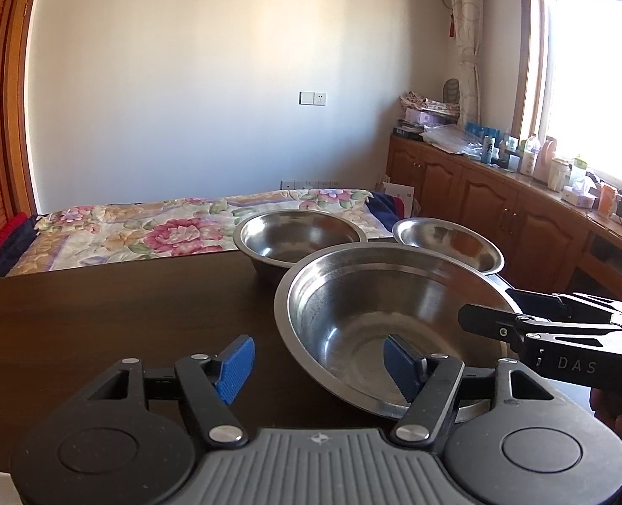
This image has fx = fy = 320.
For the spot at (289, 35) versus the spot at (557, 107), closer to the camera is the spot at (557, 107).
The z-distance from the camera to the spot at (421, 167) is 1.78 metres.
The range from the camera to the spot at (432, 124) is 1.79 metres.
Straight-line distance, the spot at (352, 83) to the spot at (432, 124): 0.58 metres.
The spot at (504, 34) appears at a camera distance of 1.29 metres.
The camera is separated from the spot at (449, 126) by 1.70 metres.
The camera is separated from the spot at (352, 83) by 1.84 metres.
